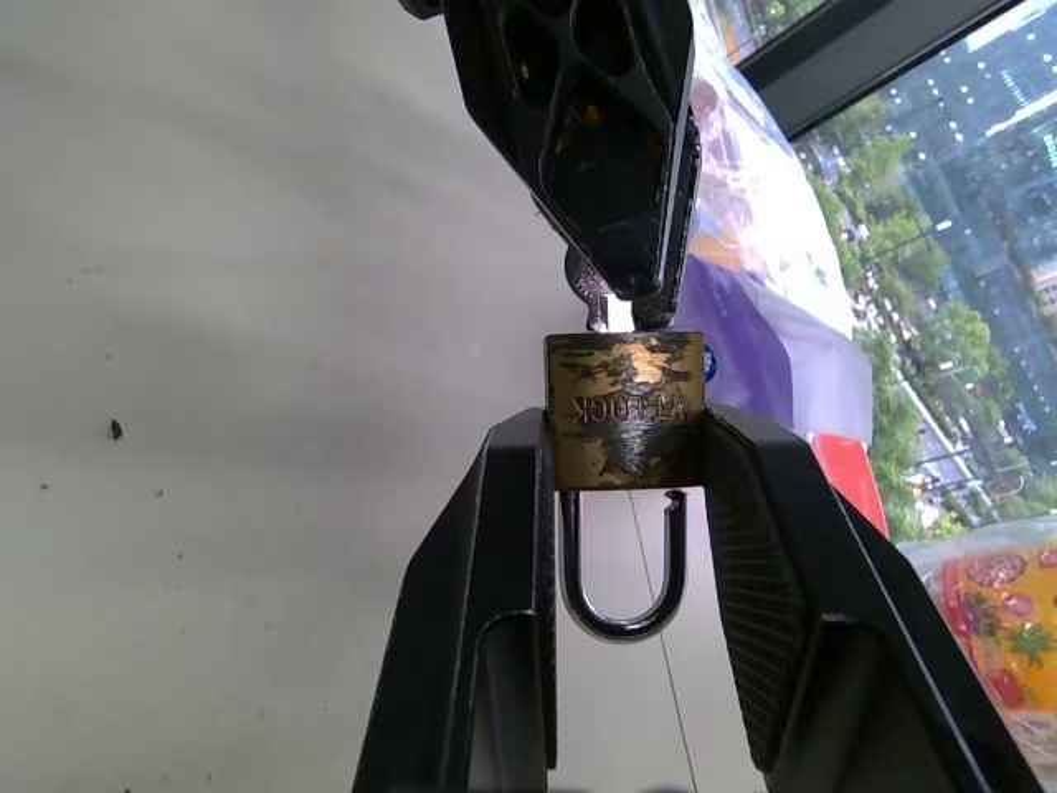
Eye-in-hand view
I need the width of the brass padlock. Answer in centimetres. Leave out the unit.
2.4
